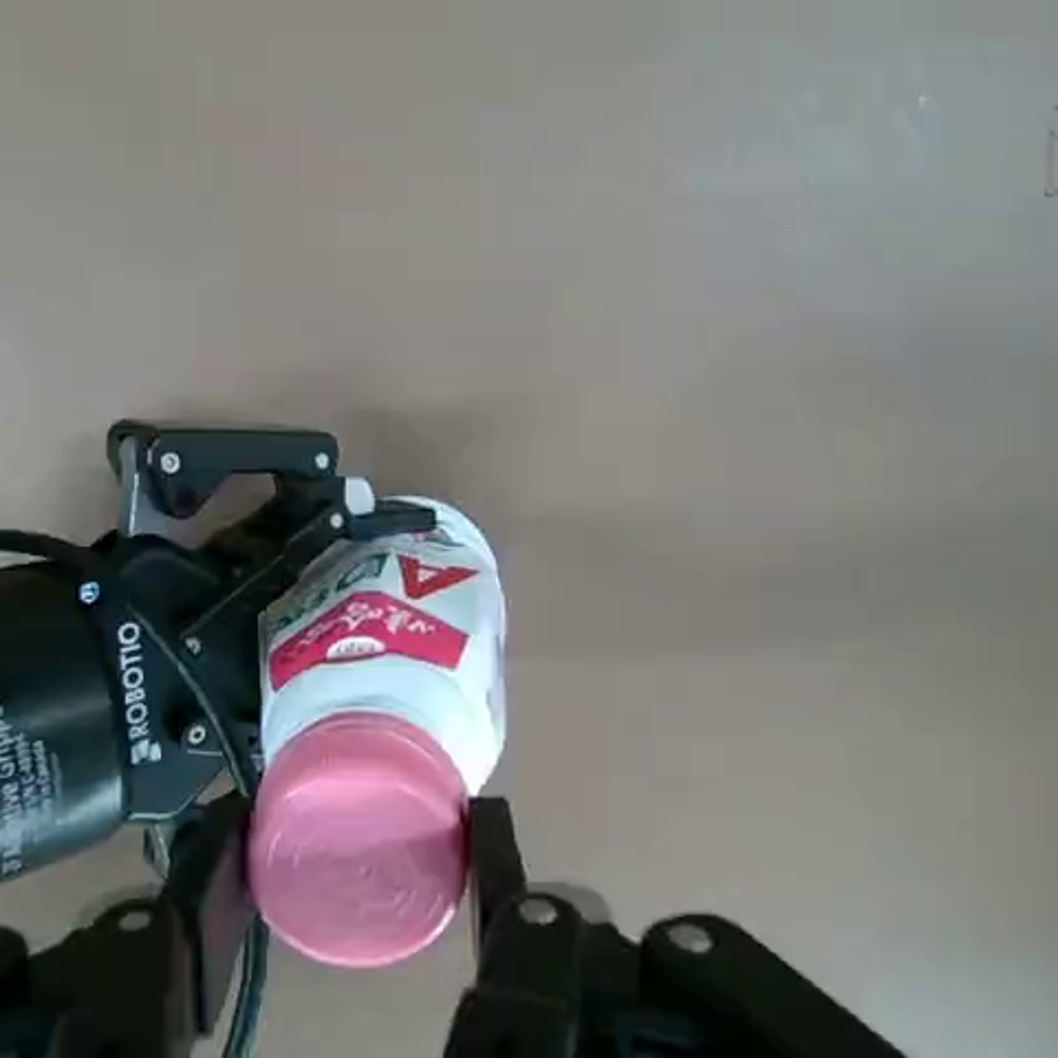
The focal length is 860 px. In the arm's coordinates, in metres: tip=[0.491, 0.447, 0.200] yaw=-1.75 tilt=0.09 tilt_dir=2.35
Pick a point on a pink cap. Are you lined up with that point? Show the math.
Pink cap: pixel (358, 856)
Going straight down, the gripper lands at: (364, 831)
Gap right in the image ≈ 0.000 m
Gap up in the image ≈ 0.003 m
Image right, in the arm's axes = (cos(yaw), sin(yaw)) = (cos(-1.75), sin(-1.75)) = (-0.178, -0.984)
Image up, in the arm's axes = (-sin(yaw), cos(yaw)) = (0.984, -0.178)
Move = gap right × image right + gap up × image up = 0.000 × (-0.178, -0.984) + 0.003 × (0.984, -0.178) = (0.003, -0.001) m
Target = tip + move = (0.491, 0.447) + (0.003, -0.001) = (0.494, 0.446) m
Distance to move = √(0.003² + (-0.001)²) = 0.003 m
Lined up (within 0.02 m)? 0.003 < 0.02, so yes
